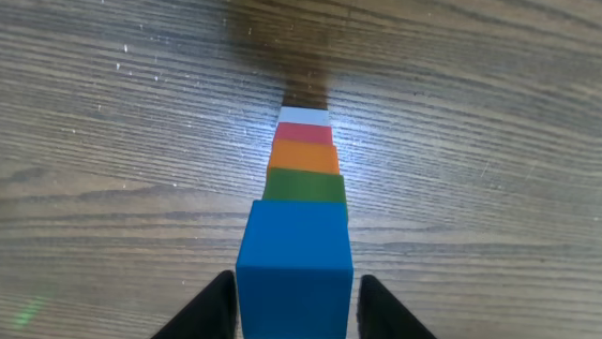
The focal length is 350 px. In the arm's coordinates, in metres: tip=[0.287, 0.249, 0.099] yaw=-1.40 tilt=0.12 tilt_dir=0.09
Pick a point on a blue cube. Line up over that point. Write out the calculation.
Blue cube: pixel (296, 246)
Going straight down, the gripper lands at: (298, 288)
Error right in the image: about 0.001 m
Error up in the image: about 0.019 m
Image right, in the arm's axes = (cos(yaw), sin(yaw)) = (cos(-1.40), sin(-1.40)) = (0.170, -0.985)
Image up, in the arm's axes = (-sin(yaw), cos(yaw)) = (0.985, 0.170)
Move = error right * image right + error up * image up = 0.001 * (0.170, -0.985) + 0.019 * (0.985, 0.170) = (0.019, 0.002) m
New position = tip + move = (0.287, 0.249) + (0.019, 0.002) = (0.306, 0.251) m
Length of the move = sqrt(0.019^2 + 0.002^2) = 0.019 m
Lined up before the move (within 0.02 m)? 0.019 < 0.02, so yes
